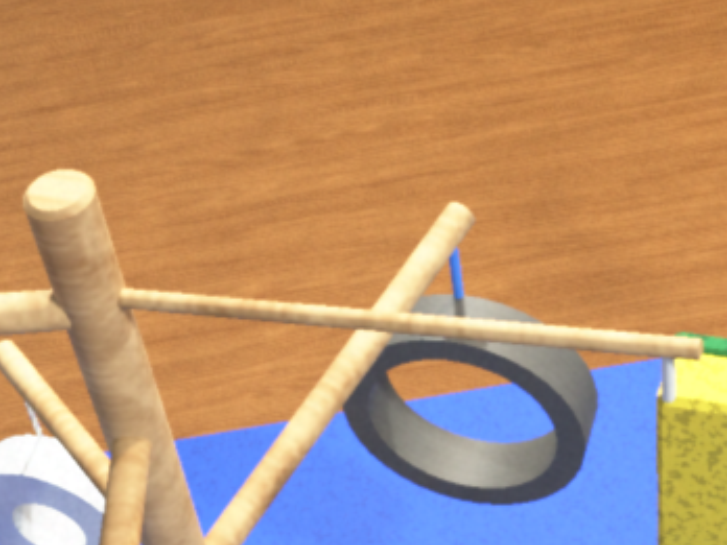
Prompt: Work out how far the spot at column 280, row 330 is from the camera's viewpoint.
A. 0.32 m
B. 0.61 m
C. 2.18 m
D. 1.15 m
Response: C

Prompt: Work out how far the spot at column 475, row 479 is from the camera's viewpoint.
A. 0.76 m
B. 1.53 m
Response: A

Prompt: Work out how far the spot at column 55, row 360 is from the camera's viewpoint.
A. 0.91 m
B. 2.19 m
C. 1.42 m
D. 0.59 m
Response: B

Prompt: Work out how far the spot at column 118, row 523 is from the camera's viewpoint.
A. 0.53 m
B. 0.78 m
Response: A

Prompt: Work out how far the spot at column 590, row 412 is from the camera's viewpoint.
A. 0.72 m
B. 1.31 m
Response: A

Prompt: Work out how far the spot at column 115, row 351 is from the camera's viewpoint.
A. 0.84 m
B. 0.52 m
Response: B

